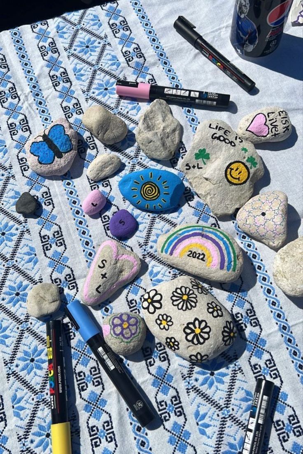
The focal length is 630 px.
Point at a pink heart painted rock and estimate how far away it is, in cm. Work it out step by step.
Location: (109, 272)
Edge pixels: (84, 304), (127, 249)
Span in the image = sqrt((127 - 84)^2 + (304 - 249)^2) = 70 px
Actual span: about 7.2 cm
Depth = focal length * actual span / span in the image = 630 * 7.2 / 70 = 64.8 cm
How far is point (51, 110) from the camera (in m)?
0.719
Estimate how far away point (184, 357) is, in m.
0.630
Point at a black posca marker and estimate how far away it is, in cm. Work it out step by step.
Location: (109, 361)
Edge pixels: (70, 303), (149, 422)
Span in the image = sqrt((149 - 70)^2 + (422 - 303)^2) = 143 px
Actual span: about 14.3 cm
Depth = focal length * actual span / span in the image = 630 * 14.3 / 143 = 63.0 cm
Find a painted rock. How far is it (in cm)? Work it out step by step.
Location: (222, 167)
Edge pixels: (208, 120), (234, 209)
Span in the image = sqrt((234 - 208)^2 + (209 - 120)^2) = 93 px
Actual span: about 10.0 cm
Depth = focal length * actual span / span in the image = 630 * 10.0 / 93 = 67.7 cm
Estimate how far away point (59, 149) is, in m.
0.688
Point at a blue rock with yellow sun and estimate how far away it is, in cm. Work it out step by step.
Location: (152, 189)
Edge pixels: (119, 186), (183, 192)
Span in the image = sqrt((183 - 119)^2 + (192 - 186)^2) = 64 px
Actual span: about 6.9 cm
Depth = focal length * actual span / span in the image = 630 * 6.9 / 64 = 67.9 cm
